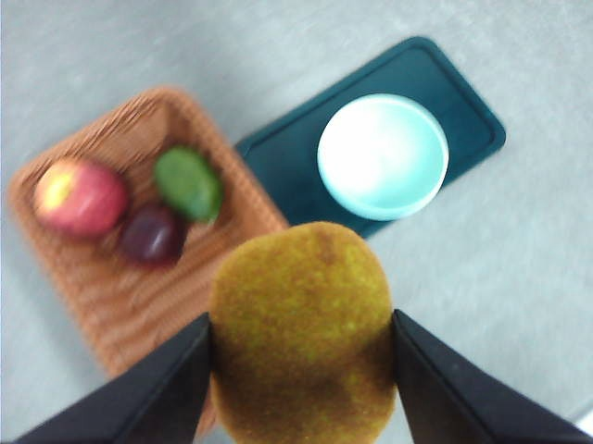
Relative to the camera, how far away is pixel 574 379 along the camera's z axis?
1.355ft

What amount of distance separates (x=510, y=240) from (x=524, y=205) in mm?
41

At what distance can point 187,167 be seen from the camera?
1.286 feet

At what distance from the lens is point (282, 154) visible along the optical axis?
1.515ft

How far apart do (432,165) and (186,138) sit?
24.8 cm

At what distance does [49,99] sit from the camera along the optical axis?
1.567 feet

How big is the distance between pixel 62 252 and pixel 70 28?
28.3 cm

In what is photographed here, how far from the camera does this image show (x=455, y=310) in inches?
16.84

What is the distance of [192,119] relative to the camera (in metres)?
0.404

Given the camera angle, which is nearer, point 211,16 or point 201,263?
point 201,263

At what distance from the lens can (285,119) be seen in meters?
0.467

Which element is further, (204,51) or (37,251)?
(204,51)

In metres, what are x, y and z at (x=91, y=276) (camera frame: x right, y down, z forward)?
(-0.200, 0.051, 0.399)

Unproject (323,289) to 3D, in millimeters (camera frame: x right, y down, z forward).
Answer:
(5, 17, 105)

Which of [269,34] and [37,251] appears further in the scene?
[269,34]

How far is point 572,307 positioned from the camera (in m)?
0.427

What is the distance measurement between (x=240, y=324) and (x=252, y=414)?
2.2 cm
